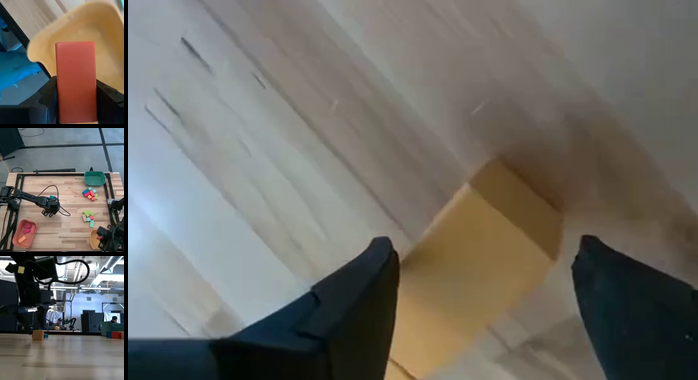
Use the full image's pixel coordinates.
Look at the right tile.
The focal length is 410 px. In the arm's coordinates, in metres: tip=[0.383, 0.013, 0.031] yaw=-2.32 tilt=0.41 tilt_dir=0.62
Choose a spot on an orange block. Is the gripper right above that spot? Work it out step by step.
Orange block: pixel (474, 266)
Going straight down, the gripper lands at: (484, 259)
Gap right in the image ~ -0.001 m
Gap up in the image ~ -0.001 m
Image right, in the arm's axes = (cos(yaw), sin(yaw)) = (cos(-2.32), sin(-2.32)) = (-0.681, -0.732)
Image up, in the arm's axes = (-sin(yaw), cos(yaw)) = (0.732, -0.681)
Move = gap right * image right + gap up * image up = -0.001 * (-0.681, -0.732) + (-0.001) * (0.732, -0.681) = (0.000, 0.001) m
Target = tip + move = (0.383, 0.013) + (0.000, 0.001) = (0.383, 0.014) m
Distance to move = sqrt(0.000**2 + 0.001**2) = 0.001 m
Lined up (within 0.02 m)? 0.001 < 0.02, so yes
